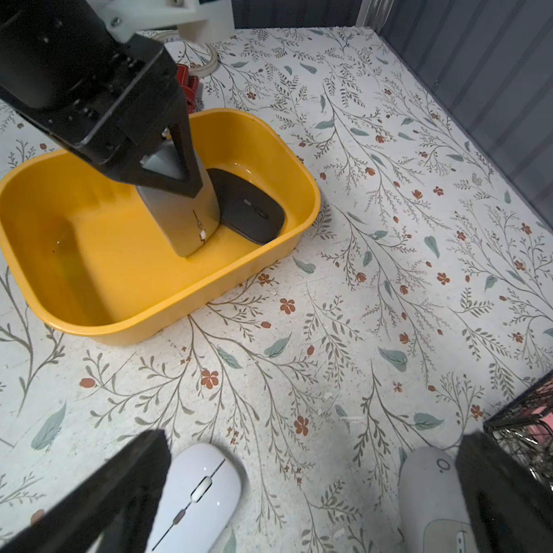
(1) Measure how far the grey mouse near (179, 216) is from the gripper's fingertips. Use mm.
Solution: 227
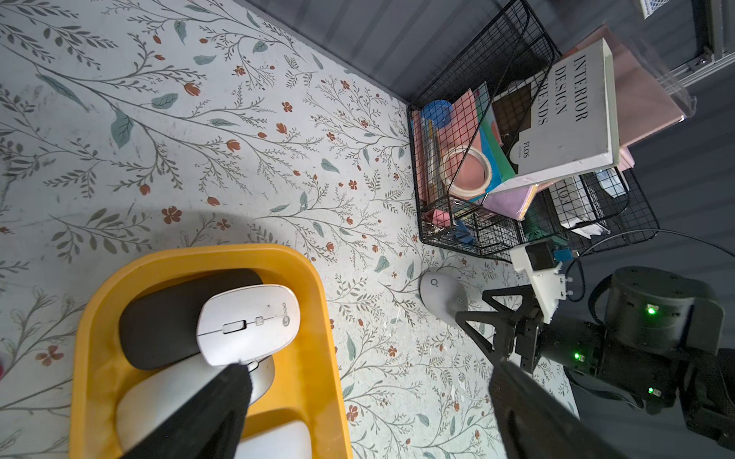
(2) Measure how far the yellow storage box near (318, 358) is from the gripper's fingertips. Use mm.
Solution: 172
